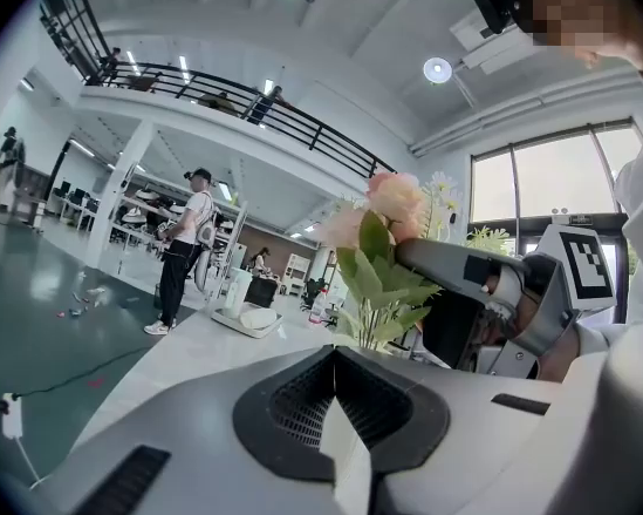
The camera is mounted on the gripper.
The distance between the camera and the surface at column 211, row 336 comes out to 0.50 m.
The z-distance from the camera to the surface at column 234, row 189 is 4.27 m.
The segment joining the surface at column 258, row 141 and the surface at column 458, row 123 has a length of 3.92 m.
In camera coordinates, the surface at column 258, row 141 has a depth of 2.43 m.
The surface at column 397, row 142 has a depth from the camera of 3.82 m.
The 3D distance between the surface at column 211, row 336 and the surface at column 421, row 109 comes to 5.99 m.
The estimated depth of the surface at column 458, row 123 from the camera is 2.54 m.
